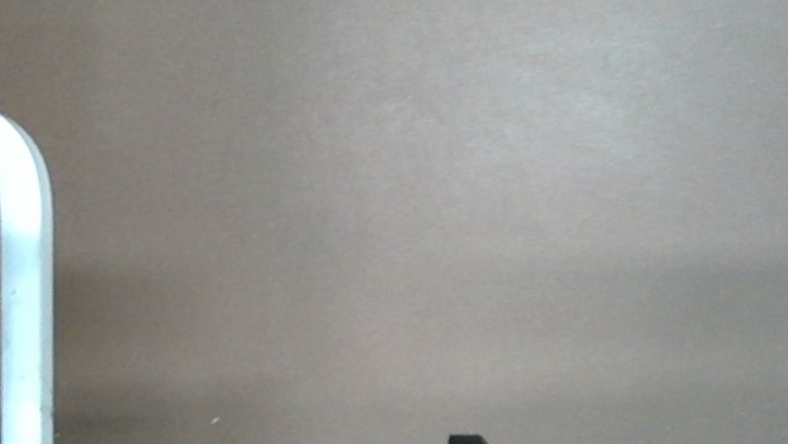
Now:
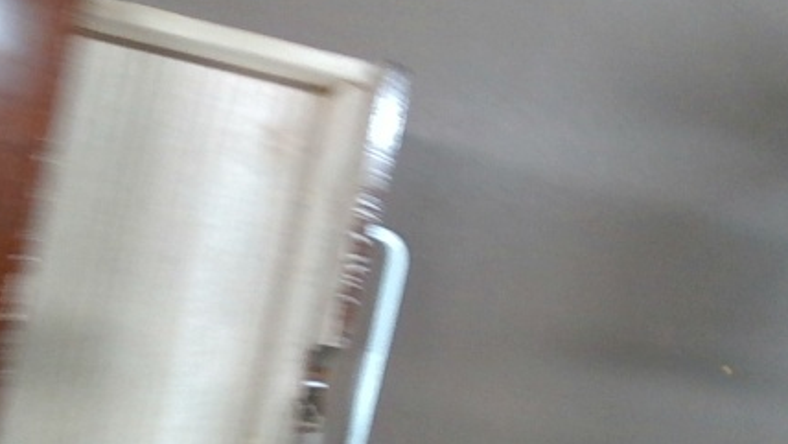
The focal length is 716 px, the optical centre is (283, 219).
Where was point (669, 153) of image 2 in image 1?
out of view
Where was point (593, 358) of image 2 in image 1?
[771, 314]
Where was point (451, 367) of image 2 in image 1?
[505, 389]
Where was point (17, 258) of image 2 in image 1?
out of view
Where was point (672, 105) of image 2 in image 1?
out of view
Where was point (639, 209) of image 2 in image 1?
out of view
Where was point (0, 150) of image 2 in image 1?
out of view
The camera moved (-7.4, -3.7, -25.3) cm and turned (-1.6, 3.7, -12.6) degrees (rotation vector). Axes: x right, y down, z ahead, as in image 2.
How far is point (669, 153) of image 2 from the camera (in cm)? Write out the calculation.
In image 1: out of view, so can't triangulate
Estimated depth ≈ 55.5 cm
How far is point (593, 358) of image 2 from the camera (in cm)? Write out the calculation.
In image 1: (771, 314)
Lens distortion: small
Without the rotation = (771, 314) rotated by (1.6, -3.7, 12.6) degrees = (676, 385)
Disparity in x = 676 − 593 = 83 px
Pixels from centre = 676 − 283 = 393 px
Depth = (focal length × move right − pixels from centre × move ahead) ÷ disparity = (716 × (-7.4) − 393 × (-25.3)) ÷ 83 = (-5298.4 − (-9942.9)) ÷ 83 = 4644.5 ÷ 83 = 56.0 cm
